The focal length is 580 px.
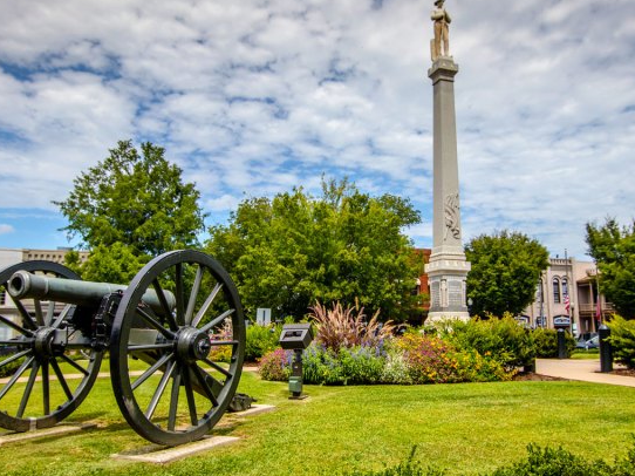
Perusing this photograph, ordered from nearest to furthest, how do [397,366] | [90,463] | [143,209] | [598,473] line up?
[598,473] → [90,463] → [397,366] → [143,209]

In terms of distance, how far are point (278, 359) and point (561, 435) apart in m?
8.18

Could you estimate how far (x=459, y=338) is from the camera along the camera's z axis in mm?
14451

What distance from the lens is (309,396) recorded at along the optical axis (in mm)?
10581

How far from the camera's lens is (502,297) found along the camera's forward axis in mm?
42172

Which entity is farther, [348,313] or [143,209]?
[143,209]

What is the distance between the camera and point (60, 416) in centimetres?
740

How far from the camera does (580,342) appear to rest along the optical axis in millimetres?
41846

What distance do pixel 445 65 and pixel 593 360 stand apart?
12.7 metres

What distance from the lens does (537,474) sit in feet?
14.5

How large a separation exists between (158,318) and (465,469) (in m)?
3.84

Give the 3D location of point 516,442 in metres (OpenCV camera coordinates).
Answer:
(2.24, 2.30, 6.63)

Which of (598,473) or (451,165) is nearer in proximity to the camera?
(598,473)

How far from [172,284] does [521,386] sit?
772 inches

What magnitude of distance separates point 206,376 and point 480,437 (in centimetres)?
329

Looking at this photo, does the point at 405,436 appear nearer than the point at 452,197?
Yes

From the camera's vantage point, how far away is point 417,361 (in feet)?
43.9

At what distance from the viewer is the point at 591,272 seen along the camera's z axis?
59.6 metres

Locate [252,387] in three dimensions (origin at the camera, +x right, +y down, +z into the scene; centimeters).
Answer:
(-136, 312, 1219)

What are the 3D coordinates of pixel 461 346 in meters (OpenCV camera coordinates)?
(3.48, 2.63, 14.23)

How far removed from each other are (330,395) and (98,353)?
478 centimetres

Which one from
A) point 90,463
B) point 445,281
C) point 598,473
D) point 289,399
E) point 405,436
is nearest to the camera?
point 598,473

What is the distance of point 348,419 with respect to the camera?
8.03 meters
